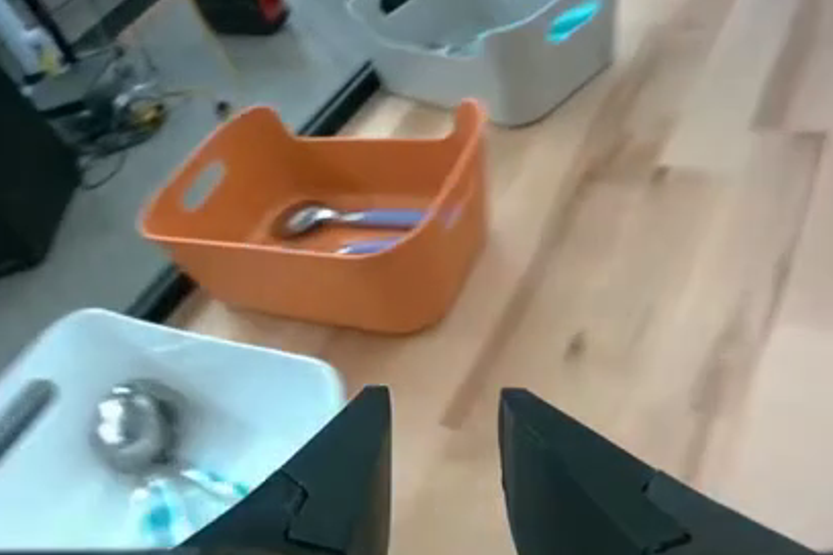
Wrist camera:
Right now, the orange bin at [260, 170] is 41.0 centimetres from the gripper tips.
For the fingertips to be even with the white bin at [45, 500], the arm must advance 19.7 centimetres.
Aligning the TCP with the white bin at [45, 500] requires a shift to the left.
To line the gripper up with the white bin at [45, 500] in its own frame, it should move 19.3 centimetres left and 16.6 centimetres down.
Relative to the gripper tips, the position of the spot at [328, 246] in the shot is higher.
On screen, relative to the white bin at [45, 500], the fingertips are higher.
